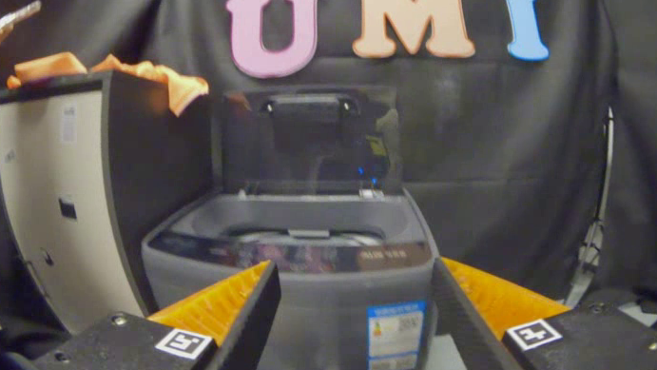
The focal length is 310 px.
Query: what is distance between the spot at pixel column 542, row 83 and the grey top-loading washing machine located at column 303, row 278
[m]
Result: ~0.829 m
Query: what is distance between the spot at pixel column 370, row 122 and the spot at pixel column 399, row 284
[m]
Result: ~0.331 m
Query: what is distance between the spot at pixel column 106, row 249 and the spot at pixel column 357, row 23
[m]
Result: ~0.752 m
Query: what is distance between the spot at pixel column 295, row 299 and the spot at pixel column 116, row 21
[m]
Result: ~0.943 m
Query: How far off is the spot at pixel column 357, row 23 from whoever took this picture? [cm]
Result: ~67.1 cm
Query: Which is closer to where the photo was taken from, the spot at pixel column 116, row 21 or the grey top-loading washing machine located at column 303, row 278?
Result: the grey top-loading washing machine located at column 303, row 278
